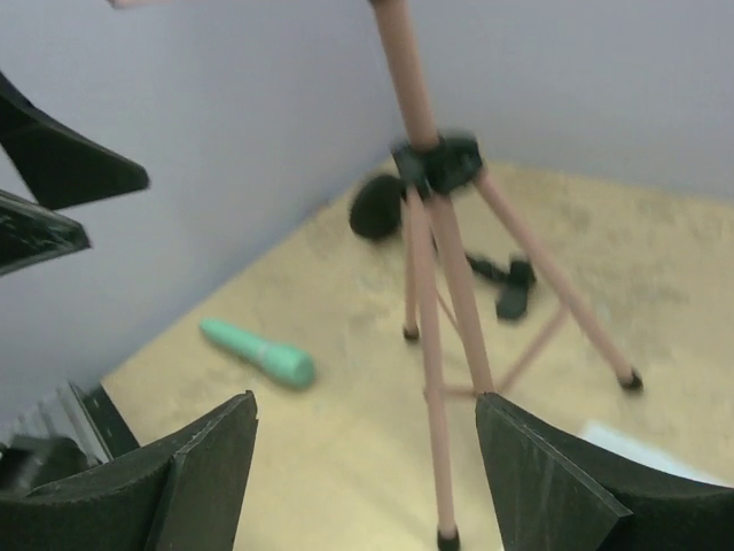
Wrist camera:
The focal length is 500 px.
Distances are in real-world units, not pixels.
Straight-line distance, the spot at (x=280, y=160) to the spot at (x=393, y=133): 26.9 cm.
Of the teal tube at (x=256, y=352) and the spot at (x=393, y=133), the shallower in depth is the teal tube at (x=256, y=352).
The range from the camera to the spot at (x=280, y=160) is 86.4 cm.
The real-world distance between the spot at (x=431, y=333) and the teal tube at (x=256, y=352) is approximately 34.4 cm.
